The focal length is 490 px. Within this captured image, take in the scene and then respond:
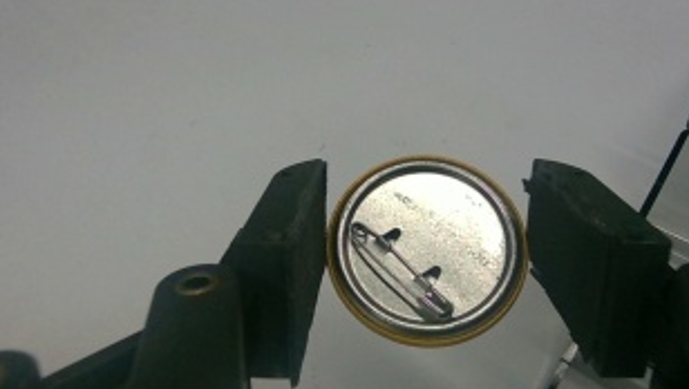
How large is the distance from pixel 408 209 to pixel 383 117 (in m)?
0.14

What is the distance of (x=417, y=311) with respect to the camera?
86 mm

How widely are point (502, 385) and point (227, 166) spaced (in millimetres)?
145

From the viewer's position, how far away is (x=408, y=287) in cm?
8.7

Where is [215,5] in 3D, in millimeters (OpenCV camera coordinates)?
(-79, -118, 303)

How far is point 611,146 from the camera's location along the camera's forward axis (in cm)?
19.6

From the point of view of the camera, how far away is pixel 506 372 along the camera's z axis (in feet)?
0.51

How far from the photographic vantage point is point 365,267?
0.09 meters

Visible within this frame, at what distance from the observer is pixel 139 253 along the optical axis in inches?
8.07

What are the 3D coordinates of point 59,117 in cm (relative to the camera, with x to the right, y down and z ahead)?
(-14.8, -4.1, 26.3)

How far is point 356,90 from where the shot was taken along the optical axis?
239mm

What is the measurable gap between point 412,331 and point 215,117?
0.19 m

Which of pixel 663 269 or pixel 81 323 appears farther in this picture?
pixel 81 323

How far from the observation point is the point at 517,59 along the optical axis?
23.4 cm

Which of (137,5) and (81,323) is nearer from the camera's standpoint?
(81,323)

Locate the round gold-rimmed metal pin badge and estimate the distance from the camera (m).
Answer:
(426, 249), 0.089 m

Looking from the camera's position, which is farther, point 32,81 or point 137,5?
point 137,5

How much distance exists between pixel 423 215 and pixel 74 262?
172mm
